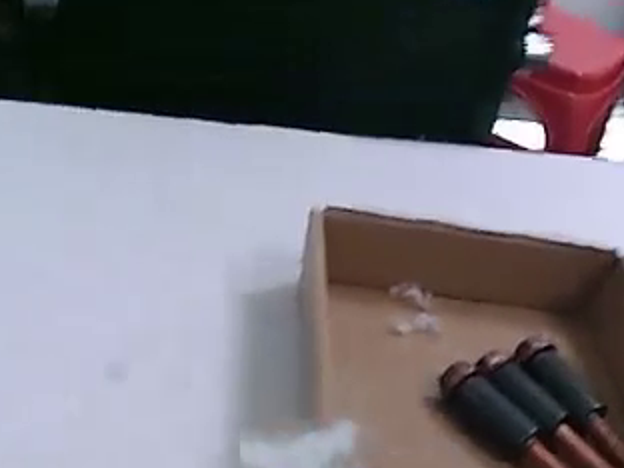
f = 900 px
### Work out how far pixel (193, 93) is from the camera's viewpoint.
0.861 meters

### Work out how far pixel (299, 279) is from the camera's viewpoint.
0.435 meters

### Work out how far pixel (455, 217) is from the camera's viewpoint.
0.497 meters

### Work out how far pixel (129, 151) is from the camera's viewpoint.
0.497 meters

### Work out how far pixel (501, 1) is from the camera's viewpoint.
0.870 meters

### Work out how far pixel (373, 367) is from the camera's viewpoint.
0.386 meters

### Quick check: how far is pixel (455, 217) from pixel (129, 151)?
0.181 meters

